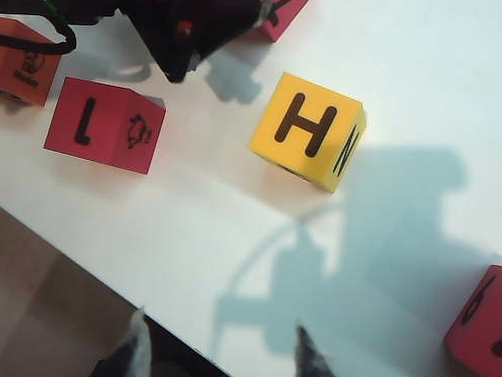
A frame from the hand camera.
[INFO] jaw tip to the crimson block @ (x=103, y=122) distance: 22.9cm.
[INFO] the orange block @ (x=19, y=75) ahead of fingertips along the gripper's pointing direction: 25.9cm.
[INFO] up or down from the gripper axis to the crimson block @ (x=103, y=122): Down.
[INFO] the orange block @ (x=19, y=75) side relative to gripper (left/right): Left.
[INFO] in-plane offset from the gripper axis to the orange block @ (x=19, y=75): Left: 17.7cm; down: 4.7cm.
